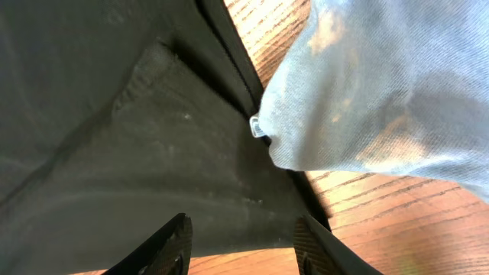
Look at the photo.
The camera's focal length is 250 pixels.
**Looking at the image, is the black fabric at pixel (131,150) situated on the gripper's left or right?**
For the black fabric at pixel (131,150), it's left.

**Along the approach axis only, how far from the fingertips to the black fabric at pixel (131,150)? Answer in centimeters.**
Still 7.1 centimeters.

